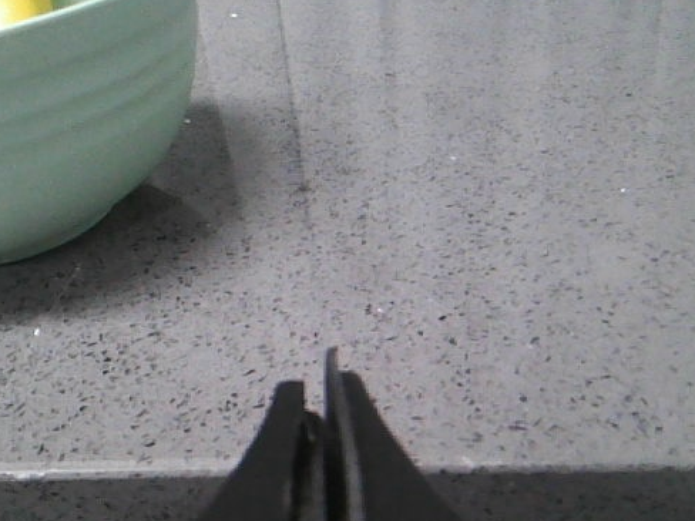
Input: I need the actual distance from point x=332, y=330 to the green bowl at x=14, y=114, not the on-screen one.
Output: Roughly 11.6 cm in a straight line.
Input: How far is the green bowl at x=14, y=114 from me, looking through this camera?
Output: Its depth is about 20.1 cm.
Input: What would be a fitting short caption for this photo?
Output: Gripper over a speckled countertop
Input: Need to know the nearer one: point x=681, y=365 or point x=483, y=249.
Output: Point x=681, y=365, I think.
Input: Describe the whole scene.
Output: A speckled grey stone-like surface fills most of the view, with its front edge near the bottom. Part of a pale green bowl with something yellow inside sits at the upper left, and dark gripper fingers reach in from the bottom centre.
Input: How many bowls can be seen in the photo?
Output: One
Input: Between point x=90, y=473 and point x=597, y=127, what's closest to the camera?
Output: That's point x=90, y=473.
